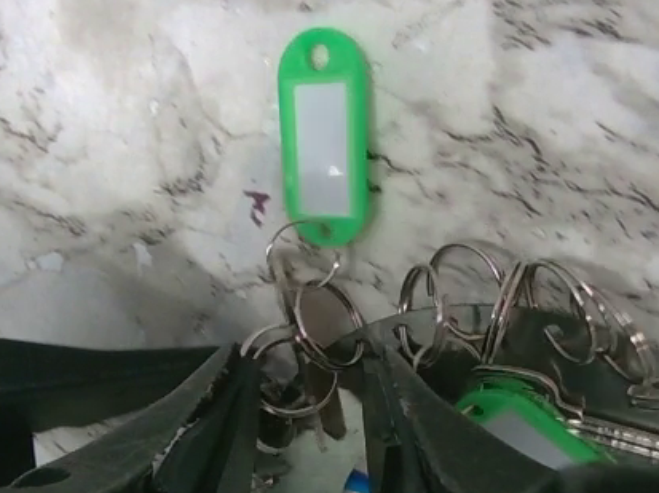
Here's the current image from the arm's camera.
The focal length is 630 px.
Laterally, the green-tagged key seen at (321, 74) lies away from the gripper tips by 0.3 centimetres to the right.
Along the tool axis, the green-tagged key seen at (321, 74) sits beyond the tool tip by 4.1 centimetres.
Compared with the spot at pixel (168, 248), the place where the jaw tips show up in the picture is lower.
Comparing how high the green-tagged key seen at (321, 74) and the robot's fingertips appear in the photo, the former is higher.
